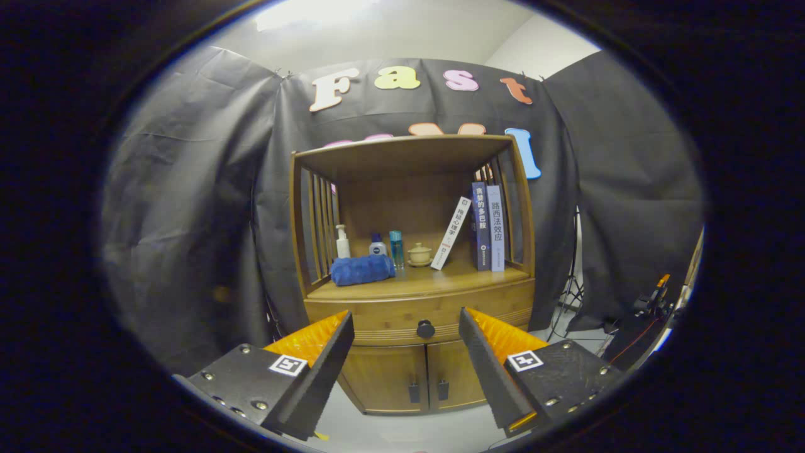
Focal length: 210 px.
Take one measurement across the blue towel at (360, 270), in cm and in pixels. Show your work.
Real size ≈ 16.9 cm
Edge pixels: (330, 273), (393, 267)
Apparent size = sqrt((393 - 330)^2 + (273 - 267)^2) = 63 px
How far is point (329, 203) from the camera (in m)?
0.66
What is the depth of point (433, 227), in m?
0.77
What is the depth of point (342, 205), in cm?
76.4
